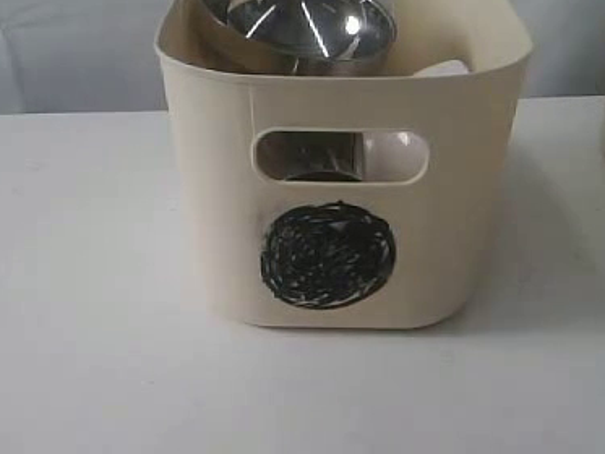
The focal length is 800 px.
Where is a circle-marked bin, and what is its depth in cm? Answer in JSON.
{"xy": [333, 273], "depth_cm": 38.4}
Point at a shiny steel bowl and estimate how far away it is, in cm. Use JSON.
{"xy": [292, 13], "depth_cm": 48.4}
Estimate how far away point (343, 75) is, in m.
0.440
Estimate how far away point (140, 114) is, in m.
0.695
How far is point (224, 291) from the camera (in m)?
0.411
